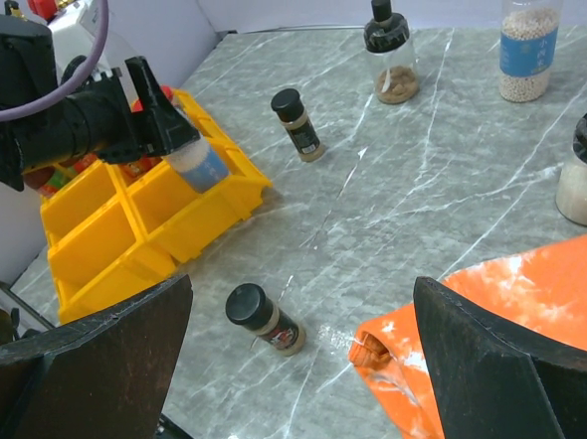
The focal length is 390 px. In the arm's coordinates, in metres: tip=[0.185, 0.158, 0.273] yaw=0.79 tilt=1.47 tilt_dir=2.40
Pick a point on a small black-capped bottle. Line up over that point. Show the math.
Small black-capped bottle: at (250, 308)
Where the gripper would land: (412, 405)
Gap right in the picture ≈ -0.121 m
Gap up in the picture ≈ 0.073 m
Picture right, in the arm's axes = (cos(yaw), sin(yaw)) = (cos(0.79), sin(0.79)) = (0.704, 0.710)
Picture up, in the arm's axes = (-sin(yaw), cos(yaw)) = (-0.710, 0.704)
Move = gap right × picture right + gap up × picture up = -0.121 × (0.704, 0.710) + 0.073 × (-0.710, 0.704) = (-0.137, -0.035) m
Target = tip + move = (0.185, 0.158) + (-0.137, -0.035) = (0.048, 0.123) m
Length of the move = √((-0.137)² + (-0.035)²) = 0.141 m
Lined up before the move (within 0.02 m)? 0.141 ≥ 0.02, so no
